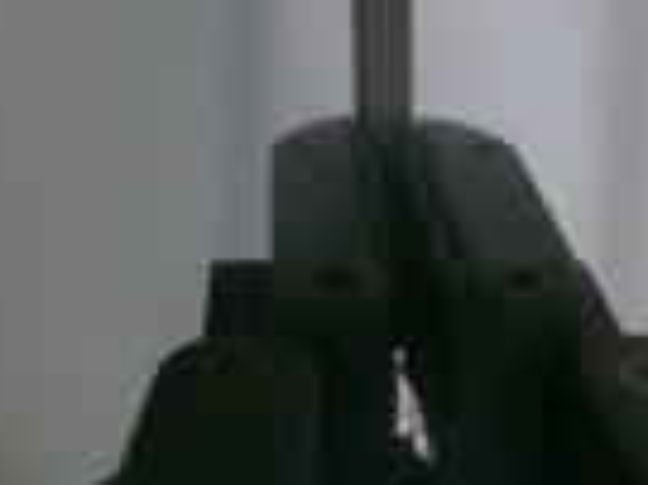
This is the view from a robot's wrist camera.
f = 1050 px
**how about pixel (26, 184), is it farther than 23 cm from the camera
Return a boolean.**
false

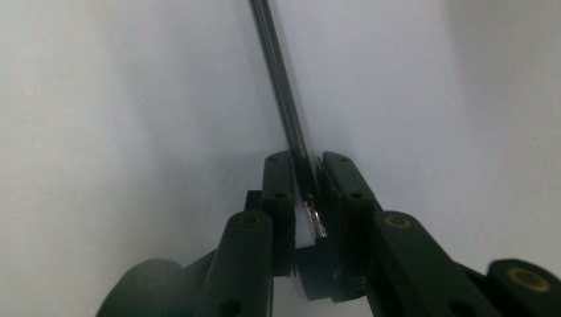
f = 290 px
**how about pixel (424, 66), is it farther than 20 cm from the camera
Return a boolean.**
false

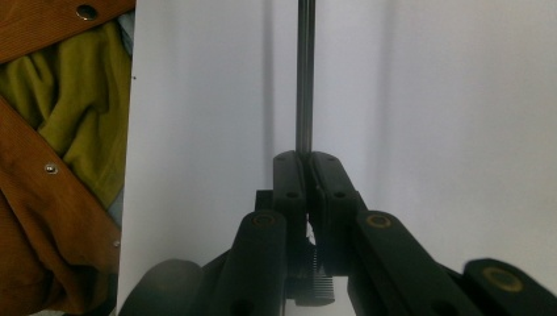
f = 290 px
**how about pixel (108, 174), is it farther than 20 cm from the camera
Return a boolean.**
true

